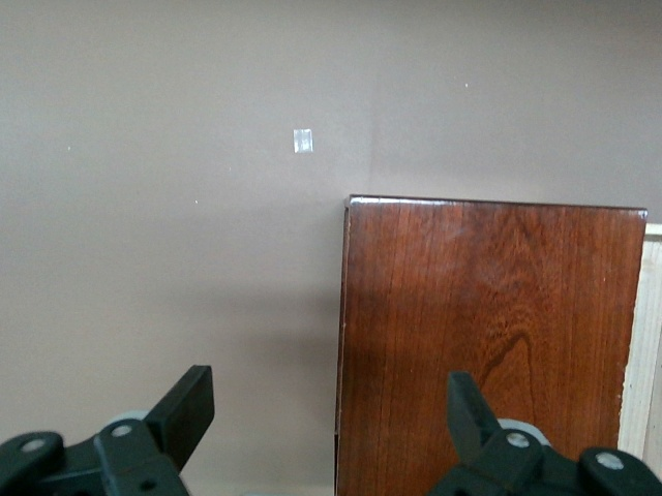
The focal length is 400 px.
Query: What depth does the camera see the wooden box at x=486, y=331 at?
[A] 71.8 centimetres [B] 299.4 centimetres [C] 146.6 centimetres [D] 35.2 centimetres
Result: D
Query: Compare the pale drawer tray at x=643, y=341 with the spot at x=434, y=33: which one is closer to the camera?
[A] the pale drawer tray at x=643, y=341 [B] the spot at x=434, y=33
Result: A
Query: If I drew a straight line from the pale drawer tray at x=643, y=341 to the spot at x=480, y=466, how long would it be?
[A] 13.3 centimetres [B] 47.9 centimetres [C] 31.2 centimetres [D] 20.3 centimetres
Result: B
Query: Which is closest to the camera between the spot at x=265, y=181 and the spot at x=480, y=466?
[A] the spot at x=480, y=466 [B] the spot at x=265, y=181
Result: A
